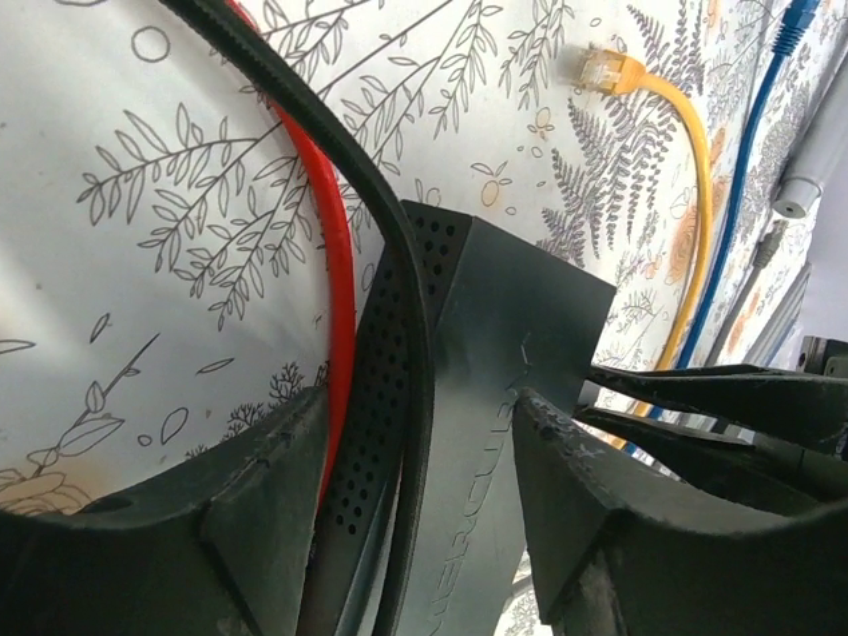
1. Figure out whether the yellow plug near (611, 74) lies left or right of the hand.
right
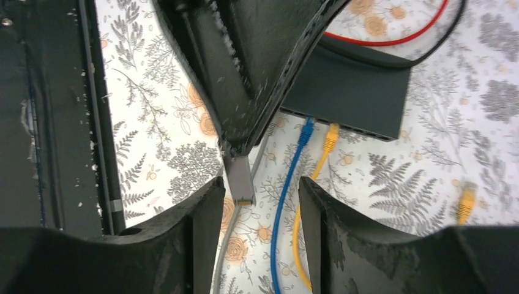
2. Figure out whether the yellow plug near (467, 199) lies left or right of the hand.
right
